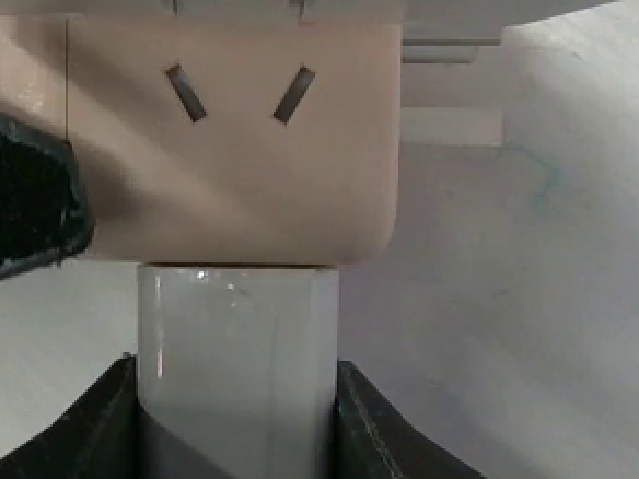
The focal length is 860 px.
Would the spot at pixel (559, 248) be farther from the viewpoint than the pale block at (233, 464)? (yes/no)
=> yes
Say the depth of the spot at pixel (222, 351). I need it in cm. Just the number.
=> 11.7
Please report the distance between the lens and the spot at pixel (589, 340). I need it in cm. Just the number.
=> 15.4
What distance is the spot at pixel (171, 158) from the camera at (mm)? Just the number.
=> 108
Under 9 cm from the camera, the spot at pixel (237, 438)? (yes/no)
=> no
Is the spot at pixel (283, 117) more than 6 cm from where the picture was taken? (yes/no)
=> yes
